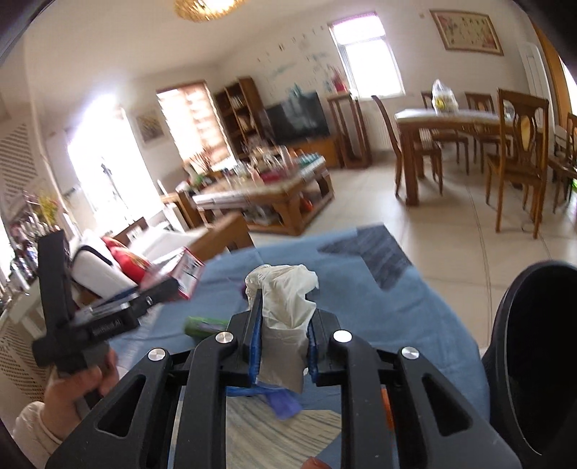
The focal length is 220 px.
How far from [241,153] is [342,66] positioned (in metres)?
2.504

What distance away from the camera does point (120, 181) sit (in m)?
2.592

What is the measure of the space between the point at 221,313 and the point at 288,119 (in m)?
3.573

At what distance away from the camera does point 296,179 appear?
1.752 m

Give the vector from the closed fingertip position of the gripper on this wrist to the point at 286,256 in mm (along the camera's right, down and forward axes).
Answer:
(5, -12, 233)

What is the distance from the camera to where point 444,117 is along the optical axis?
3.534ft

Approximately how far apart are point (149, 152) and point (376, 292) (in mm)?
3777

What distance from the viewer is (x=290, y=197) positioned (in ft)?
5.588

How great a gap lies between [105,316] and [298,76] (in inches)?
152.32

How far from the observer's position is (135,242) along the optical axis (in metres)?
2.183

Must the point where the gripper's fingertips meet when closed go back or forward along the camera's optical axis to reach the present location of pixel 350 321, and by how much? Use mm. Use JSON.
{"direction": "forward", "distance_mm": 93}

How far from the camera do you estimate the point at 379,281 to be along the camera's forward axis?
248mm

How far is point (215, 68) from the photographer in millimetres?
3416

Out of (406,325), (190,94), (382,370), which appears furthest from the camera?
(190,94)

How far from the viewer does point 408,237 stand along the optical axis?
4.445 ft

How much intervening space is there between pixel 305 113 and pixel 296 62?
0.961 m

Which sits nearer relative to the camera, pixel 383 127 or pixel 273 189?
pixel 273 189

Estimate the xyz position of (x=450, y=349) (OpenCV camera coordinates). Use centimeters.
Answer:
(15.3, 9.8, 14.2)

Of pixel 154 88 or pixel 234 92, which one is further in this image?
pixel 234 92

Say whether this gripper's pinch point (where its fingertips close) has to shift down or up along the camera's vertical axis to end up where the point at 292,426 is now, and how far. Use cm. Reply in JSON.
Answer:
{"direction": "down", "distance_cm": 12.7}

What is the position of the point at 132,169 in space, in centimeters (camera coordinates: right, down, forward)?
(-231.7, -110.8, 270.9)

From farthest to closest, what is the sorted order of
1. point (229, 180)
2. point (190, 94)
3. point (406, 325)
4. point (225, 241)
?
point (190, 94)
point (229, 180)
point (225, 241)
point (406, 325)

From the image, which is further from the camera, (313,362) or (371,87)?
(371,87)

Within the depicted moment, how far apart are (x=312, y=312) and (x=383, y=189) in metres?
2.303

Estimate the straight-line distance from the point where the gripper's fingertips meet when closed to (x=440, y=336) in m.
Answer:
0.160

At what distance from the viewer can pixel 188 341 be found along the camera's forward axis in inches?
10.64

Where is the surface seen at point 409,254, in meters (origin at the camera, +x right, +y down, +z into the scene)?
(0.781, 0.082, 1.224)
